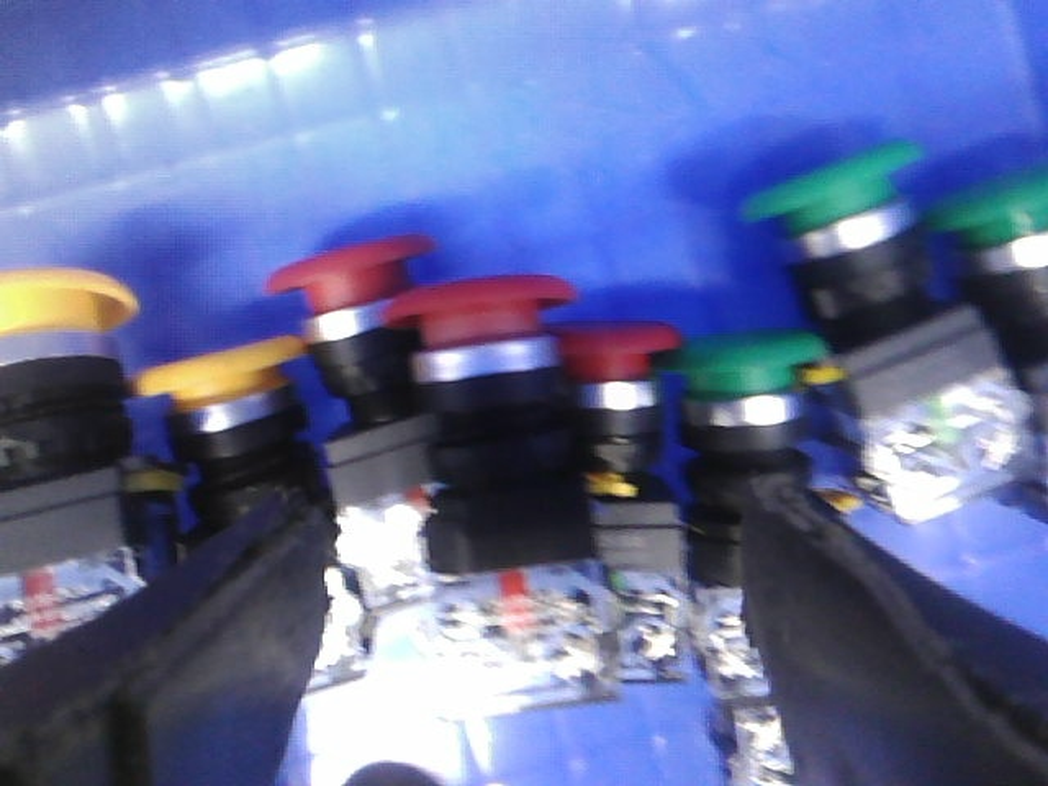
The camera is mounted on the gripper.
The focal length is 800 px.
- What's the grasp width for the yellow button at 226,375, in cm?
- 1.0 centimeters
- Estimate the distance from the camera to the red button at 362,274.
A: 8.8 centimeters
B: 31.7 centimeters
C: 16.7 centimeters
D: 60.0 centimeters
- C
